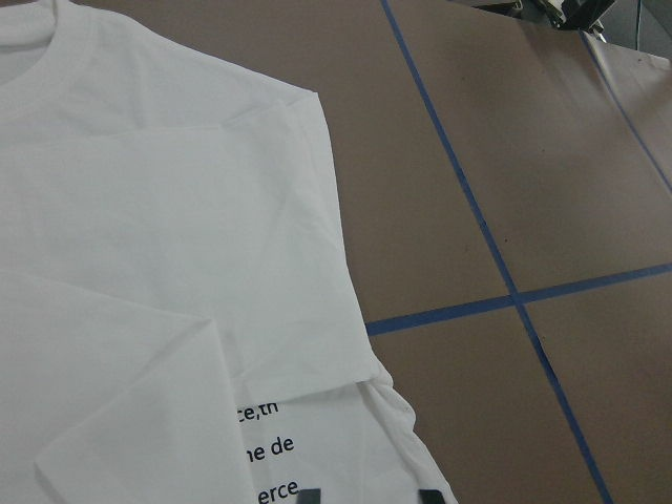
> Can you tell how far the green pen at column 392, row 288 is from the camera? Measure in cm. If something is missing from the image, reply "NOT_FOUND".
NOT_FOUND
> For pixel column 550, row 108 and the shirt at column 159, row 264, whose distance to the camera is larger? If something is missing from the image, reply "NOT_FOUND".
pixel column 550, row 108
